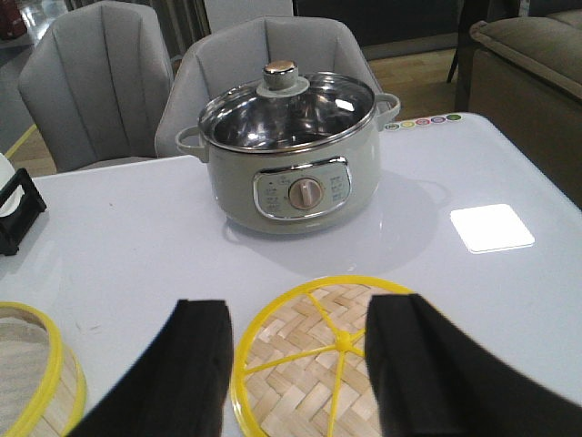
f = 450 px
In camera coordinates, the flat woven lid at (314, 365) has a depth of 0.406 meters.
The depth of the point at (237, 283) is 0.553 meters.
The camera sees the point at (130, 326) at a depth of 0.517 meters.
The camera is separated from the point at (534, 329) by 0.448 meters.
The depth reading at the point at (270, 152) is 0.516 meters.
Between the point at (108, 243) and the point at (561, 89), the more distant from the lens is the point at (561, 89).
